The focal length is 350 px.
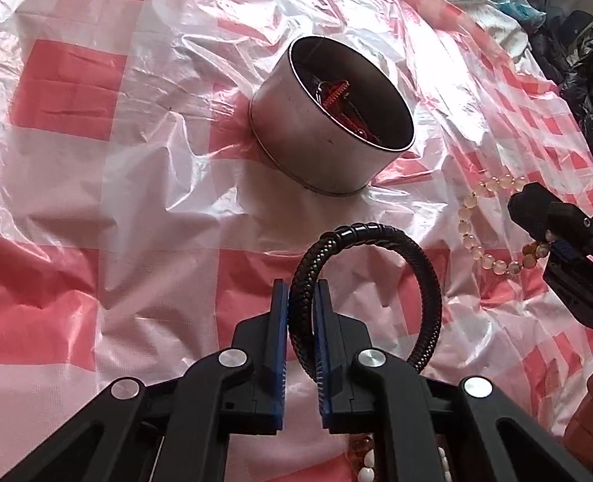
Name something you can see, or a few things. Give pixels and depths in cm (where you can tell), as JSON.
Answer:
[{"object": "red-and-white checked plastic sheet", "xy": [72, 90], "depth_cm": 13.4}, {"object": "round metal tin", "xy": [332, 129], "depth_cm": 16.9}, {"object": "amber bead string", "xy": [361, 443]}, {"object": "black braided bracelet", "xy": [368, 281]}, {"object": "pale peach bead bracelet", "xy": [478, 225]}]

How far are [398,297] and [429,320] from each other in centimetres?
6.9

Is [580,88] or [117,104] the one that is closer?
[117,104]

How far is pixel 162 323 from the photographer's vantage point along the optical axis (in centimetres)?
13.7

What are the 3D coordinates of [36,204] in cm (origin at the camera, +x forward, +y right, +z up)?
(11.7, -11.0, 1.2)

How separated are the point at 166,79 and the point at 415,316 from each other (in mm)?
201

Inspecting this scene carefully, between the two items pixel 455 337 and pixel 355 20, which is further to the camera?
pixel 355 20

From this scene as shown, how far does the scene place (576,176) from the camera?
0.561m

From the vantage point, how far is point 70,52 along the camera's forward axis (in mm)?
135

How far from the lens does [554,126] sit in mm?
635

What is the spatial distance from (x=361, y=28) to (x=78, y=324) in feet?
1.258

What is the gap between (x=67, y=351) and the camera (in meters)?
0.110

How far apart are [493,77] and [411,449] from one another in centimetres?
74.4

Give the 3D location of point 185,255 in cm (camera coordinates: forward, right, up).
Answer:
(14.8, -4.9, -0.7)

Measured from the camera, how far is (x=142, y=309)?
135 mm

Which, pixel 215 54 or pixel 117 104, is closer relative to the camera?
pixel 117 104

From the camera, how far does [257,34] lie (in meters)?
0.230

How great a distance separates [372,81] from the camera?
231mm
